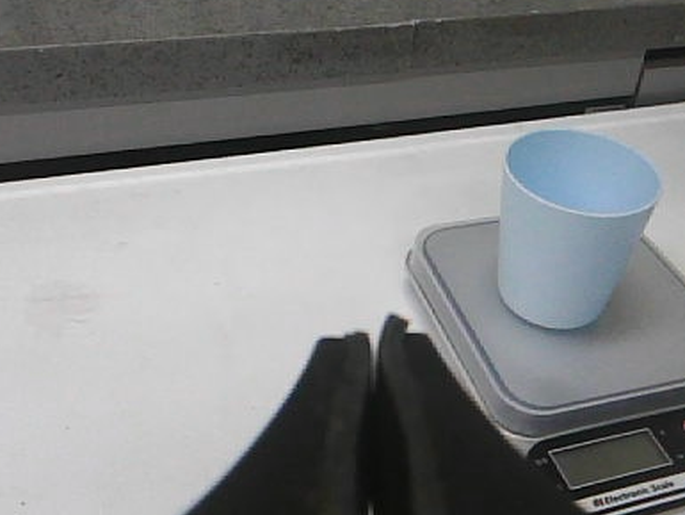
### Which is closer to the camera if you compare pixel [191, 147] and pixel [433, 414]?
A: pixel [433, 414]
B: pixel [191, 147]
A

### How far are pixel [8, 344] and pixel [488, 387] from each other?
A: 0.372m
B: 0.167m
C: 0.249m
C

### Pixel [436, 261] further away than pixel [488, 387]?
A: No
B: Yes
B

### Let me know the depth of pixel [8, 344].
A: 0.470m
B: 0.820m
A

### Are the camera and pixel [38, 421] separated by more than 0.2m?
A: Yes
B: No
A

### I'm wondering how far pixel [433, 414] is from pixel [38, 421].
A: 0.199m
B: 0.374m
B

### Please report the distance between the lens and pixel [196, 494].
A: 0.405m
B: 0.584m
A

